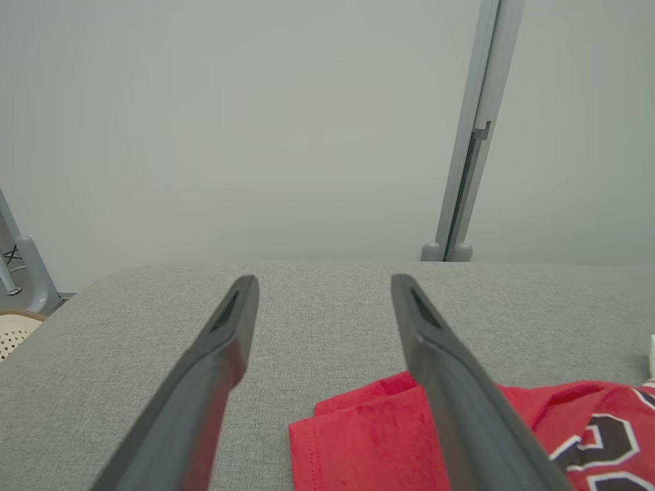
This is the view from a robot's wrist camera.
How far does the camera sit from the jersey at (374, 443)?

20.2 cm

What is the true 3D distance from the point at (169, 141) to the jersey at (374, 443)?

67.7 cm

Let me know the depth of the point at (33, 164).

70.2 cm

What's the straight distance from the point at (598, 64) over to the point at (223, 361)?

81.1 cm

